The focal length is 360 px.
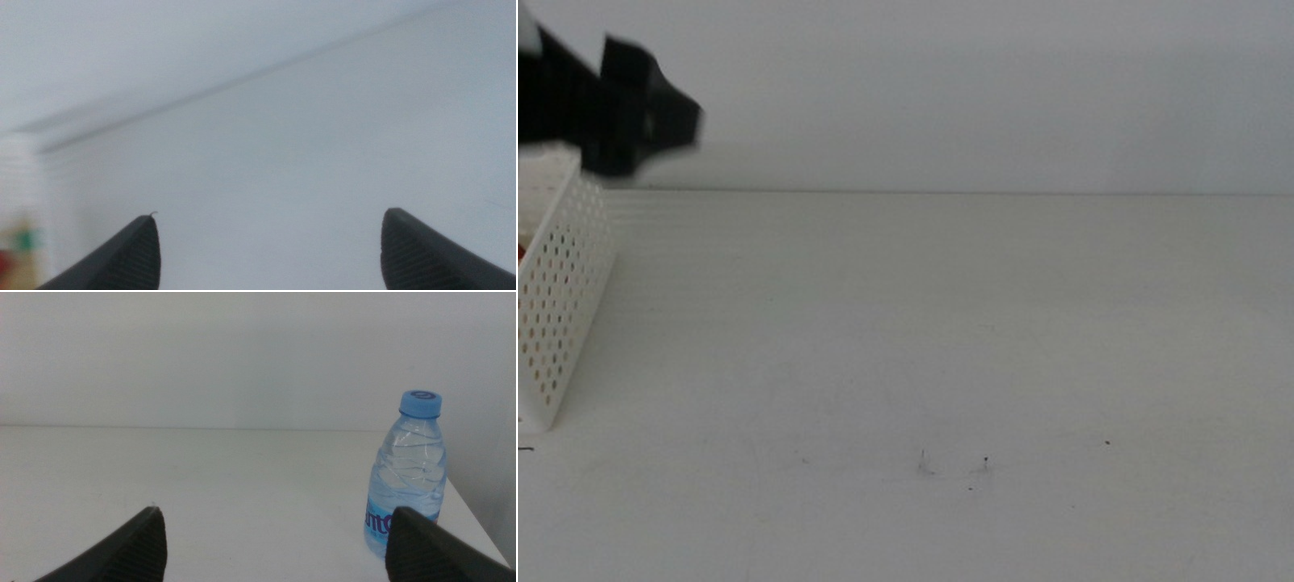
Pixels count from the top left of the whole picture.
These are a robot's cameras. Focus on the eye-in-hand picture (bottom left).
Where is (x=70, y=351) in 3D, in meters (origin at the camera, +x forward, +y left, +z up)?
(0.623, 0.319, 0.144)

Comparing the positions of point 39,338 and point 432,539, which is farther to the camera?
point 39,338

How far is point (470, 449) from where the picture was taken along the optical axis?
0.64 meters

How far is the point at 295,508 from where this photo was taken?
1.430 feet

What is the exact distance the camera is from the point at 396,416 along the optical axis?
0.63 metres

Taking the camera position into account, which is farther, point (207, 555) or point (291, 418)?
point (291, 418)

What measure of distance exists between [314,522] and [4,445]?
50.6cm

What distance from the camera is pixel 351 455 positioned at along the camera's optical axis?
0.56m

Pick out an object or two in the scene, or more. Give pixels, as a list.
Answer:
- water bottle (407, 476)

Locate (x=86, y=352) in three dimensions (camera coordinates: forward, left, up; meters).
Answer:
(0.622, 0.291, 0.143)

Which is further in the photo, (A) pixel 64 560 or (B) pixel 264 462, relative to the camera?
(B) pixel 264 462

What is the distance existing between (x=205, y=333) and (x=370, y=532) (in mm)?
402

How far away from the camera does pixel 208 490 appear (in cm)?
47.2

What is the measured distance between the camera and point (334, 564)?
1.166ft

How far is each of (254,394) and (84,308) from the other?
30.5 centimetres

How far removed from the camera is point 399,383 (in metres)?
0.60

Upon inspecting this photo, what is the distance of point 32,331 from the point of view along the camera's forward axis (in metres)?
0.61

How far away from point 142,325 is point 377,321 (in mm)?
371
